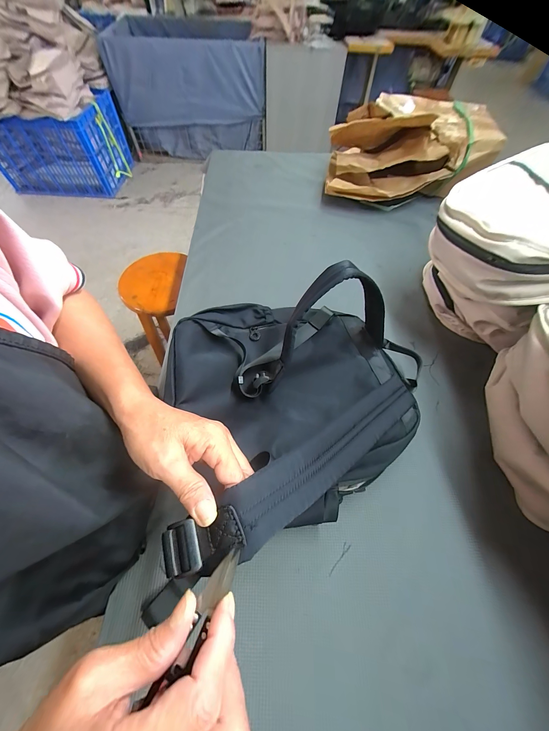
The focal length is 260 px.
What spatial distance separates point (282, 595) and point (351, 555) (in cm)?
10.1

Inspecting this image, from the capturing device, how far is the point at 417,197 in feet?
2.48

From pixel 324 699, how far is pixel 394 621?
0.11 m

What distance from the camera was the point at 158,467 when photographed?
0.17 meters

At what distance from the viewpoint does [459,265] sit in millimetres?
411

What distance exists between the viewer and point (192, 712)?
105 mm

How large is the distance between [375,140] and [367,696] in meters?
1.14

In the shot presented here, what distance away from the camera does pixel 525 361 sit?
0.35 meters

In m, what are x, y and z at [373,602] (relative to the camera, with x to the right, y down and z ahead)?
(0.122, 0.292, 0.320)

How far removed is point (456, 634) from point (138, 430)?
427mm

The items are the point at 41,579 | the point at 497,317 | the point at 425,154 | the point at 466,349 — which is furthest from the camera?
the point at 425,154

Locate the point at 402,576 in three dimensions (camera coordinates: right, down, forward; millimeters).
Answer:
(165, 274, 335)

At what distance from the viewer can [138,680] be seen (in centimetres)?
12.5

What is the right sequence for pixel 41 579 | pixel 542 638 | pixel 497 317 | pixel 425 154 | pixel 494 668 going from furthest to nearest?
pixel 425 154
pixel 497 317
pixel 542 638
pixel 494 668
pixel 41 579

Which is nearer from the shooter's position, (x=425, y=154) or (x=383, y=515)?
(x=383, y=515)

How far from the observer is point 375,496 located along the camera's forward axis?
1.248 feet

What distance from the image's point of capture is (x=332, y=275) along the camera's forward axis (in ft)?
1.09

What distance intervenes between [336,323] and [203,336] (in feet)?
0.79

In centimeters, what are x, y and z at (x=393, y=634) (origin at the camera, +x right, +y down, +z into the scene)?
(13.9, 31.3, 30.2)

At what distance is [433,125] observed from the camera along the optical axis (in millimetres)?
660

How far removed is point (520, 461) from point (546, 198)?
39.2 centimetres

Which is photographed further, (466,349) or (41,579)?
(466,349)
